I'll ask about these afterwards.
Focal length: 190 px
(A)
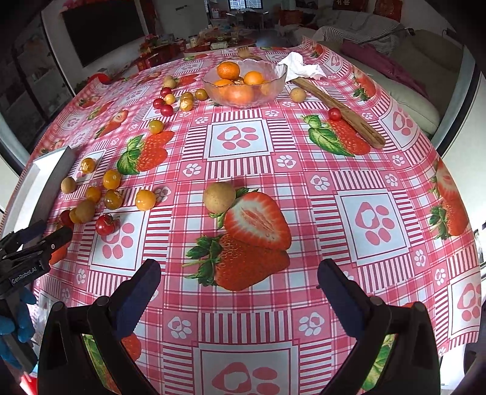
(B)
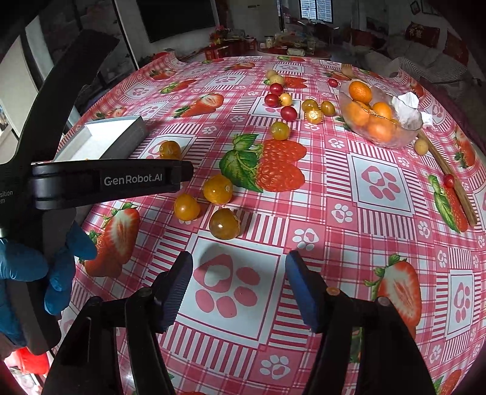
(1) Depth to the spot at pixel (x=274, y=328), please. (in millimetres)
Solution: roughly 100 mm
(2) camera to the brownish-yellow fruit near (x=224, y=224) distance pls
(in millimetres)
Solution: roughly 127 mm
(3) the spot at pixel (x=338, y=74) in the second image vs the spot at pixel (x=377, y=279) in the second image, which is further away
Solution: the spot at pixel (x=338, y=74) in the second image
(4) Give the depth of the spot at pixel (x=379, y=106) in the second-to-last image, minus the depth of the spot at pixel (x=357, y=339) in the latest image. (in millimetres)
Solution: 113 mm
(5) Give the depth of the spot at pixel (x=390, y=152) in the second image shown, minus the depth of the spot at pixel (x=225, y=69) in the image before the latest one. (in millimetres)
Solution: -63 mm
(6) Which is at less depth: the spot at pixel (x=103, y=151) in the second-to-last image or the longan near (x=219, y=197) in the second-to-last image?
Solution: the longan near (x=219, y=197) in the second-to-last image
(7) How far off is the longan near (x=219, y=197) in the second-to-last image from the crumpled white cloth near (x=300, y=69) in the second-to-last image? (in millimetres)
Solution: roughly 304 mm
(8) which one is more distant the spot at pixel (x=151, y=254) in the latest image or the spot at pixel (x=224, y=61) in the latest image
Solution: the spot at pixel (x=224, y=61) in the latest image
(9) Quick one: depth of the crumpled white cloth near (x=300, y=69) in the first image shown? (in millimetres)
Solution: roughly 262 mm
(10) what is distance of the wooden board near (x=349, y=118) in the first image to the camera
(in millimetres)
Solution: roughly 203 mm
